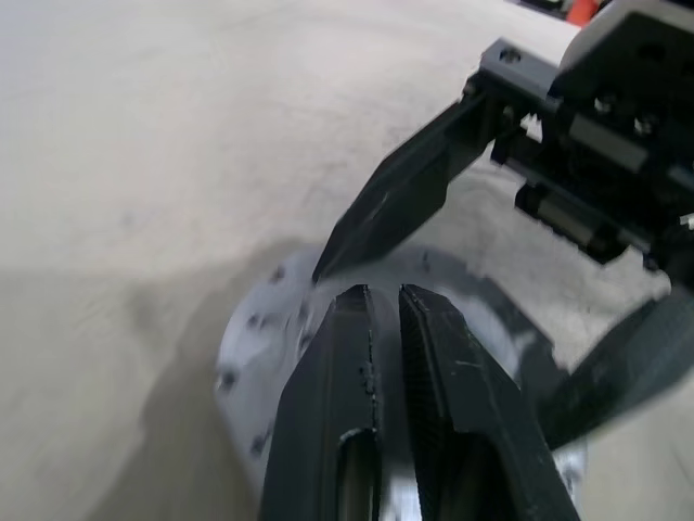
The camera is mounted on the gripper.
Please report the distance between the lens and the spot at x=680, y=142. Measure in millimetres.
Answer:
about 92mm
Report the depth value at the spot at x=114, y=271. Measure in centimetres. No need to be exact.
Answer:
about 15cm
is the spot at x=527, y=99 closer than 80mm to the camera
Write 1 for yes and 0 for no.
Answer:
0
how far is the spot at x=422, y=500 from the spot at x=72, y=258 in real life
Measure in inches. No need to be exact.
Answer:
about 6in
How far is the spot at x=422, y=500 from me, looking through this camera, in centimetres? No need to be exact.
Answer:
about 7cm
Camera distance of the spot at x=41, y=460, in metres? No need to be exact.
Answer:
about 0.11m
